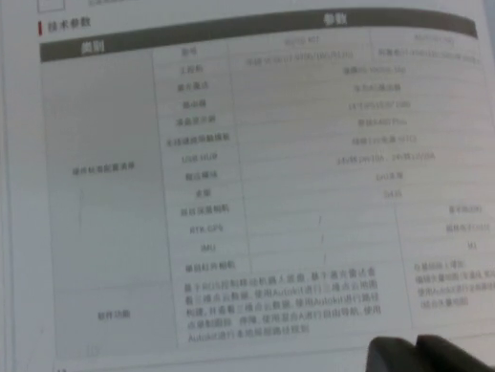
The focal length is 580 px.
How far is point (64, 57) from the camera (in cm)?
25.1
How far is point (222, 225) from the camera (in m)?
0.235
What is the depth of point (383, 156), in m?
0.243
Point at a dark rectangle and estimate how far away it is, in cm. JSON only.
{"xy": [288, 21], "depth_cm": 25.5}
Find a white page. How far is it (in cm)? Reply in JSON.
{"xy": [241, 187], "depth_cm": 23.9}
